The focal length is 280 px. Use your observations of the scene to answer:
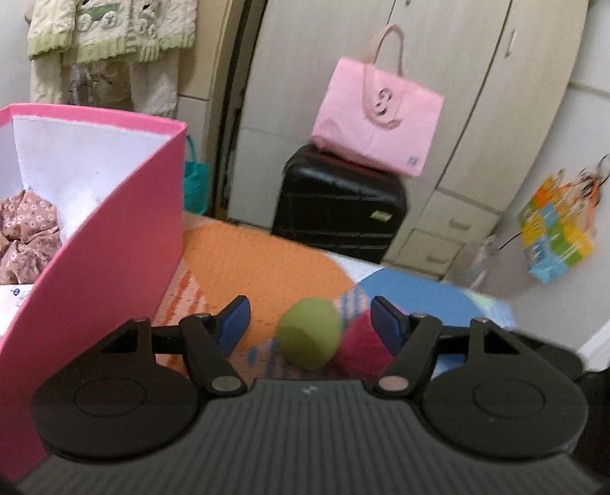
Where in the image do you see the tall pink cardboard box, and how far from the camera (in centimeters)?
(114,244), 9.9 centimeters

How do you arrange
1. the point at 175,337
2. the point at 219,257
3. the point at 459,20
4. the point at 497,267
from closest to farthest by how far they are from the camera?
the point at 175,337, the point at 219,257, the point at 459,20, the point at 497,267

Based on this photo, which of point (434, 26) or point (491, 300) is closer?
point (491, 300)

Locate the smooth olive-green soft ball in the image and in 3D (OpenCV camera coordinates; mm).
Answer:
(309, 333), at (1, 56, 155)

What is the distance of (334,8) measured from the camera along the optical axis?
610mm

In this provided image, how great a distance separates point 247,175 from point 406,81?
0.606 m

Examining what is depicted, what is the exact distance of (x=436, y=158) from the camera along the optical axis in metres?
0.853

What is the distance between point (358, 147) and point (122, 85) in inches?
37.87

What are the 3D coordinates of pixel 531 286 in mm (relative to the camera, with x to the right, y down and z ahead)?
(717, 165, 693)

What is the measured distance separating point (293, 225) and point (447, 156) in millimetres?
561

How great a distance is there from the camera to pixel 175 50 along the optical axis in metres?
0.744

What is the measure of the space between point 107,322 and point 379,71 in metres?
0.800

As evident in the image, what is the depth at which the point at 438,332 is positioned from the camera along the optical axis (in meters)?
0.086

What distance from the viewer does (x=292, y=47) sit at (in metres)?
0.696

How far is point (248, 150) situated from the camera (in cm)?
91.1

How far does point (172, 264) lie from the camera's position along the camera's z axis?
0.629 feet

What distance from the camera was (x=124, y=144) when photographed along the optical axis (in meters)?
0.152

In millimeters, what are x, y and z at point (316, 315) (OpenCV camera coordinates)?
(5, 48, 165)

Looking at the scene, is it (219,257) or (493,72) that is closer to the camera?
(219,257)
